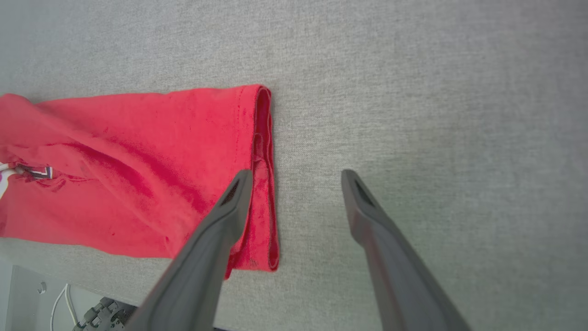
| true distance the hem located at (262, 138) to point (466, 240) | 131 mm |
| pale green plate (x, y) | No pale green plate in view |
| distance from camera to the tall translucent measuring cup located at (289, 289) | No tall translucent measuring cup in view |
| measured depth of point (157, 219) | 167 mm |
